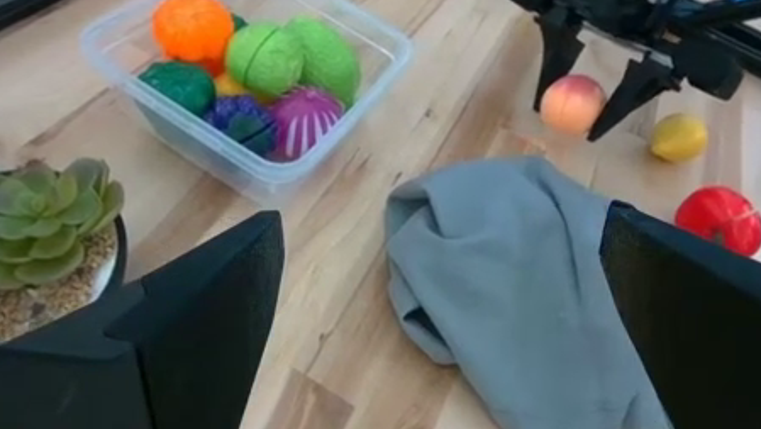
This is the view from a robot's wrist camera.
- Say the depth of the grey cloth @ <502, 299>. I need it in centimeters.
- 32.0 cm
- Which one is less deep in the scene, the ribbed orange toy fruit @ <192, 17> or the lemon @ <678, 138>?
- The ribbed orange toy fruit
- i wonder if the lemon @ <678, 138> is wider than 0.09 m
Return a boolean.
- False
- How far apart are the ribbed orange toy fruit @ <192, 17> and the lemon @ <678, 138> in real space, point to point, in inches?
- 16.0 in
